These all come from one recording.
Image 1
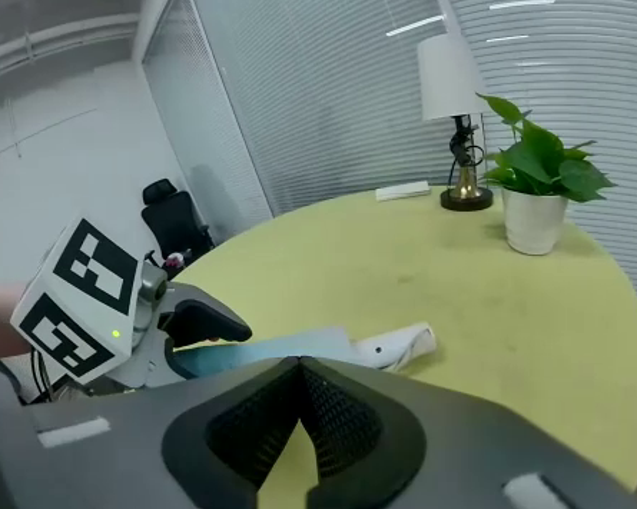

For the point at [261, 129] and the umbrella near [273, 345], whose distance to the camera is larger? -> the point at [261, 129]
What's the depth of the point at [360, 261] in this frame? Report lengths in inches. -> 15.5 in
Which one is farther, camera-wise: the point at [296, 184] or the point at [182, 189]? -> the point at [182, 189]
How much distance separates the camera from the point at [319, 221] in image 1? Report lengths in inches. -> 25.7 in
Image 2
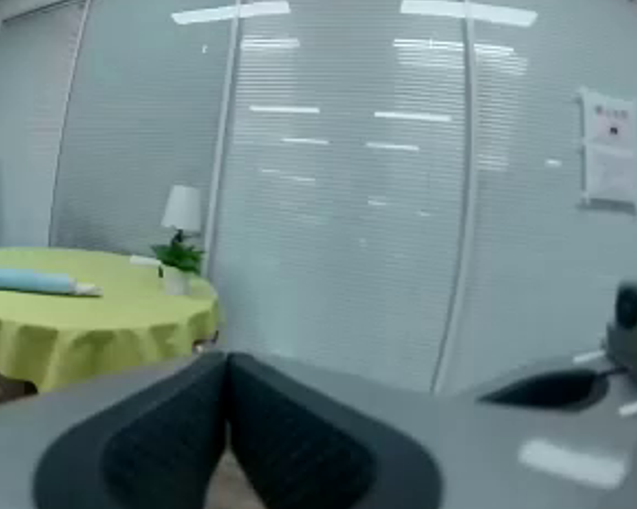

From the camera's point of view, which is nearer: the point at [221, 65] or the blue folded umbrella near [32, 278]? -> the blue folded umbrella near [32, 278]
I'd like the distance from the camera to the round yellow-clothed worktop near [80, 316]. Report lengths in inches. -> 26.8 in
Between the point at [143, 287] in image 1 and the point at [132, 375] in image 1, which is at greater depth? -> the point at [143, 287] in image 1
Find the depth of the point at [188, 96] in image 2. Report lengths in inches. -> 55.4 in
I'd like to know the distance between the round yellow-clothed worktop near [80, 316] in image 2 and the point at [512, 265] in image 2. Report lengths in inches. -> 60.4 in
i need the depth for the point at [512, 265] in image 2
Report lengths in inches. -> 54.3 in
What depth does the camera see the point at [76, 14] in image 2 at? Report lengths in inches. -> 55.2 in
